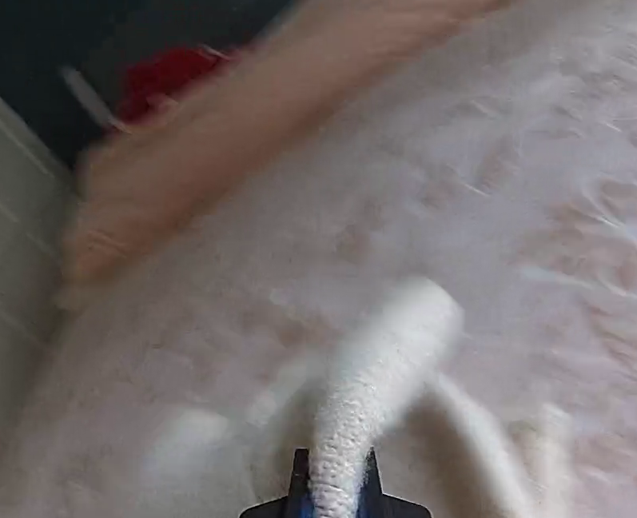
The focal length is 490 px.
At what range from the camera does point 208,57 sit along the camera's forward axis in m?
1.343

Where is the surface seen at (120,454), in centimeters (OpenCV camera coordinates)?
(-21.6, 20.2, 46.9)

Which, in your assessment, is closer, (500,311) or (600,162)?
(500,311)

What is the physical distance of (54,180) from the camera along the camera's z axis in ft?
6.629

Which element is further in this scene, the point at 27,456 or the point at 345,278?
the point at 27,456

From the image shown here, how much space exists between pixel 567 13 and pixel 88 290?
3.850 feet

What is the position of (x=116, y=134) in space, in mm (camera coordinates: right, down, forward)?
(-606, -395, 1384)

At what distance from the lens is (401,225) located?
17.97 inches

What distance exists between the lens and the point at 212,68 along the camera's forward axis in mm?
1338

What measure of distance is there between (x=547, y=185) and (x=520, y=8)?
0.655m

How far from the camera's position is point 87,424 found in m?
0.575

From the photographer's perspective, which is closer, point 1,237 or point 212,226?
point 212,226

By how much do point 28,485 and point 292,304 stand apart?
490 millimetres

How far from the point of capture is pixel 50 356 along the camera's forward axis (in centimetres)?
94.4

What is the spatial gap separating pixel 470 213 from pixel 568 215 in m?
0.093

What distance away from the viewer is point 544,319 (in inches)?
10.84

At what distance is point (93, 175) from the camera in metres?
1.306

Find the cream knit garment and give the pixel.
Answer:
(379, 382)
